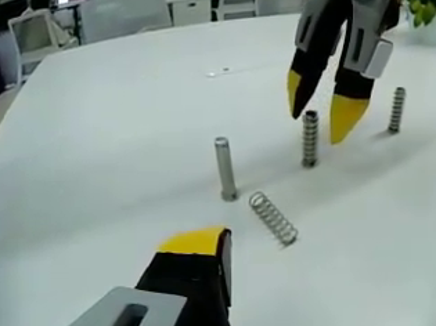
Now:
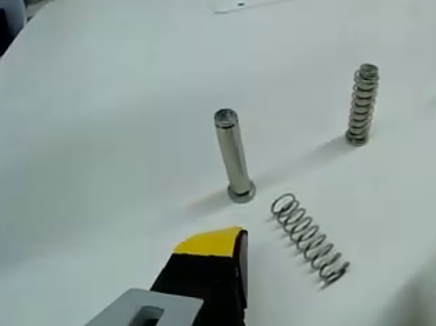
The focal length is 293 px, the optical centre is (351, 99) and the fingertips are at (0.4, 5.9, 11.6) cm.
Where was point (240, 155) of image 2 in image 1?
[229, 168]
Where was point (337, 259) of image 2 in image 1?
[291, 230]
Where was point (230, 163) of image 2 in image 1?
[223, 174]
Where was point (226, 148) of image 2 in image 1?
[221, 162]
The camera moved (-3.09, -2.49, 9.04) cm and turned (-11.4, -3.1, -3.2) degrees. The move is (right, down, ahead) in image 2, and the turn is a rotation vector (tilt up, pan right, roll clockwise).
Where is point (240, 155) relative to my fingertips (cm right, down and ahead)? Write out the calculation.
Same point in image 1: (229, 168)
Lens distortion: noticeable, but triangulation still works here
Corrected for the turn = (229, 168) rotated by (11.4, 3.1, 3.2) degrees = (248, 102)
Parallax in y = 102 − 155 = -53 px
Pixels from centre = 102 − 99 = 3 px
Depth = (focal length × move down − pixels from centre × move ahead) / parallax = (293 × (-2.49) − 3 × 9.04) / (-53) = (-729.57 − 27.12) / (-53) = -756.69 / (-53) = 14.3 cm
Right of the camera ≈ -5.8 cm
Down from the camera ≈ 2.9 cm
Offset = (right, down, depth) − fingertips = (-5.8, 2.9, 14.3) − (0.4, 5.9, 11.6) = (-6.2, -3.0, 2.7) cm
Between the fingers? no
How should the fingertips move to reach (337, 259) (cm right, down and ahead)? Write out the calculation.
Same point in image 1: (291, 230)
Lens distortion: noticeable, but triangulation still works here
Corrected for the turn = (291, 230) rotated by (11.4, 3.1, 3.2) degrees = (306, 161)
Parallax in y = 161 − 259 = -98 px
Pixels from centre = 161 − 99 = 62 px
Depth = (focal length × move down − pixels from centre × move ahead) / parallax = (293 × (-2.49) − 62 × 9.04) / (-98) = (-729.57 − 560.48) / (-98) = -1290.05 / (-98) = 13.2 cm
Right of the camera ≈ -0.7 cm
Down from the camera ≈ 8.0 cm
Offset = (right, down, depth) − fingertips = (-0.7, 8.0, 13.2) − (0.4, 5.9, 11.6) = (-1.1, 2.1, 1.6) cm
Between the fingers? no
